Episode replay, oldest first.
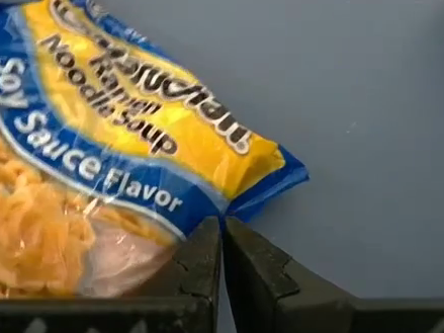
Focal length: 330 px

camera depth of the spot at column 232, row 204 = 11 centimetres
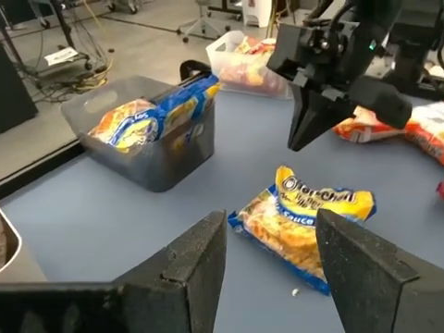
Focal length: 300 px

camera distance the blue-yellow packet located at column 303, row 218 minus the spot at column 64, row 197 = -12 centimetres
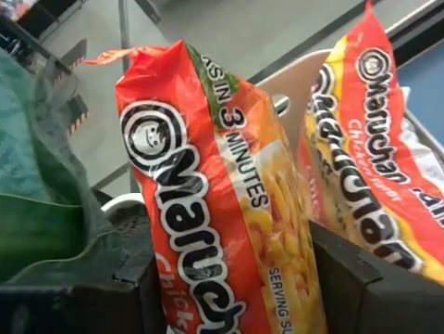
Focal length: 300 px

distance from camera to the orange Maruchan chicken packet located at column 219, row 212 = 6 centimetres
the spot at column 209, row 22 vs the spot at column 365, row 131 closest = the spot at column 365, row 131
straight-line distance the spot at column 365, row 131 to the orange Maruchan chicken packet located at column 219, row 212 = 9 centimetres
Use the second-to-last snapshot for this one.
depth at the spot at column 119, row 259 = 32 centimetres
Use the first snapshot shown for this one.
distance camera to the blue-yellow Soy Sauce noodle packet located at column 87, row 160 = 10 centimetres
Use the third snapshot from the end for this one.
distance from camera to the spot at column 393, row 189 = 16 centimetres
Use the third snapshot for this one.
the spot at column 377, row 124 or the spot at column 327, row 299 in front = the spot at column 327, row 299
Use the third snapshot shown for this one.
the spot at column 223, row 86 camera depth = 7 centimetres
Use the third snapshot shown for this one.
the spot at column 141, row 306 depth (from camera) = 6 centimetres
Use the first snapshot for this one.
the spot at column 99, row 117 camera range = 10 centimetres
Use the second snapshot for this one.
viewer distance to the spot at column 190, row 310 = 6 centimetres
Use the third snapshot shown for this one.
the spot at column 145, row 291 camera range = 6 centimetres
